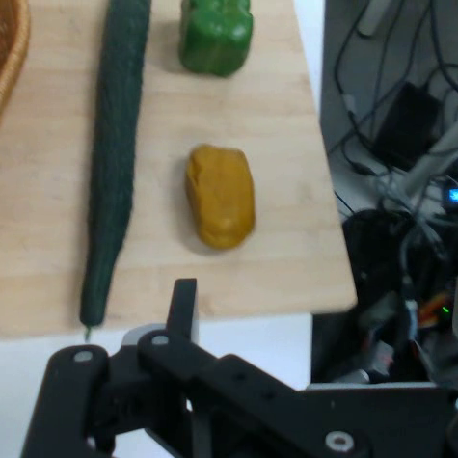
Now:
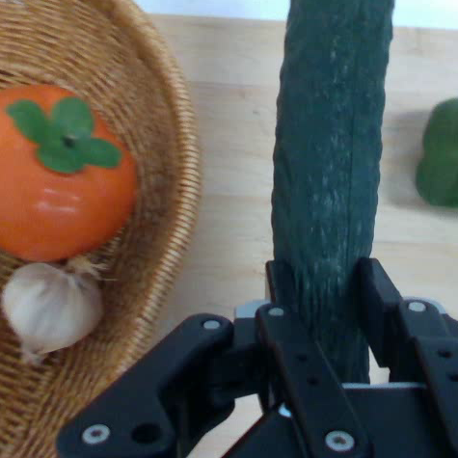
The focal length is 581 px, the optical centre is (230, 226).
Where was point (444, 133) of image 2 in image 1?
[183, 13]
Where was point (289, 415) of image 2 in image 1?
on the gripper
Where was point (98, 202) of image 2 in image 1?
out of view
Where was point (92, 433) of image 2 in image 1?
on the gripper
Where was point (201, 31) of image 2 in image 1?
out of view
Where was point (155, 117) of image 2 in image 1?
[0, 12]
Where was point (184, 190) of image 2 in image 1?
[18, 24]
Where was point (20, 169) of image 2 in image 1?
out of view
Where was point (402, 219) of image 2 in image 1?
[173, 80]
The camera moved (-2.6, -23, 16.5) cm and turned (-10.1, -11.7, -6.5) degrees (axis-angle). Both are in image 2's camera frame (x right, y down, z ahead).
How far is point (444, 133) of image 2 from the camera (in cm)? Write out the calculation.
Match in image 1: (183, 13)
Lens distortion: small
Corrected for the turn = (183, 13) rotated by (10.1, 11.7, 6.5) degrees = (336, -113)
Disparity in y = -113 - 133 = -246 px
Pixels from centre = -113 - 226 = -339 px
Depth = (focal length * move down - pixels from centre * move ahead) / disparity = (581 * (-23) - (-339) * 16.5) / (-246) = (-13363 - (-5593.5)) / (-246) = -7769.5 / (-246) = 31.6 cm
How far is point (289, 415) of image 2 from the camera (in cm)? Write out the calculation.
Match in image 1: it moves with the camera, so can't triangulate
Estimated depth ~ 10.7 cm
